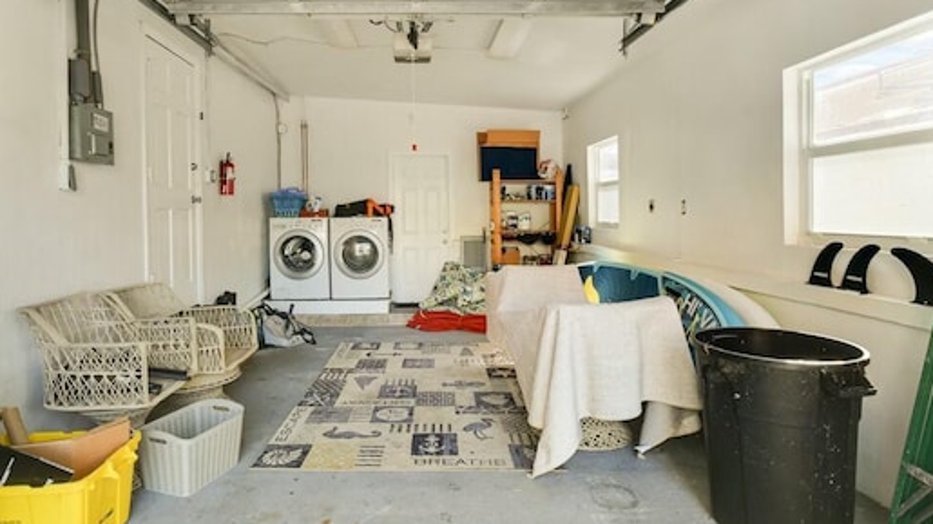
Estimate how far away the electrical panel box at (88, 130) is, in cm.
261.0
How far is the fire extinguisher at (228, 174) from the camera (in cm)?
449.2
